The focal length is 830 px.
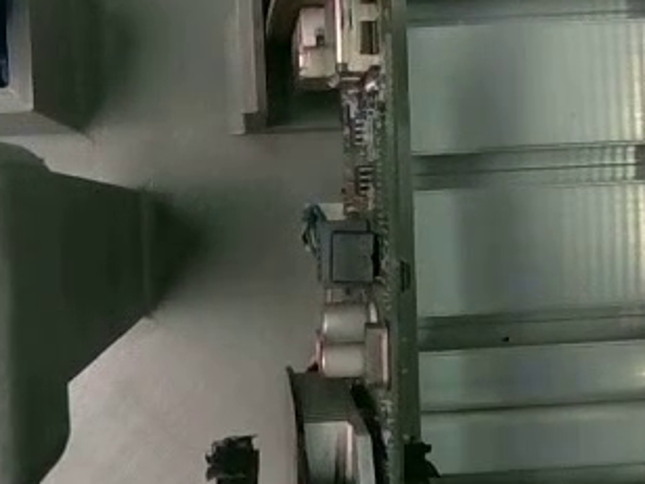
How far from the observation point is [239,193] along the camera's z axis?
0.645 ft

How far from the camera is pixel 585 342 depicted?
20.6 cm

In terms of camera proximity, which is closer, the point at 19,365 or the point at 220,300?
the point at 19,365

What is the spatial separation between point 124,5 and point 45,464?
0.150 meters

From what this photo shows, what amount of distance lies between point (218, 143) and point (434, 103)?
0.174 ft

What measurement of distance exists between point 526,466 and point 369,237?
0.110 meters

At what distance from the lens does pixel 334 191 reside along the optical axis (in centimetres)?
19.8

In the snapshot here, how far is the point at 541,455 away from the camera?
20.7cm

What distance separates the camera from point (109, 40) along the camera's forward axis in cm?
19.4

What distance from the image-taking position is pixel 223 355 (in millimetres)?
198

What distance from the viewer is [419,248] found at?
8.02 inches

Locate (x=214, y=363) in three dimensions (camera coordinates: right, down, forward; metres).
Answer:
(-0.026, 0.029, 0.198)

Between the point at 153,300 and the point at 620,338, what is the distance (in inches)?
4.50

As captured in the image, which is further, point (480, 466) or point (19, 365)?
point (480, 466)

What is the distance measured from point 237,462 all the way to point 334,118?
0.285 ft

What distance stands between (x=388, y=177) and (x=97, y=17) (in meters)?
0.106

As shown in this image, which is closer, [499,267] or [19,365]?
[19,365]

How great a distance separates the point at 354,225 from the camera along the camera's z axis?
0.414 feet

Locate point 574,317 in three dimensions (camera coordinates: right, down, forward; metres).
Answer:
(0.061, 0.018, 0.206)

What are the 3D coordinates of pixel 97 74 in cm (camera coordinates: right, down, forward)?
(-5.3, -4.0, 19.2)

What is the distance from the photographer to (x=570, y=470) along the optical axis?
0.681 ft
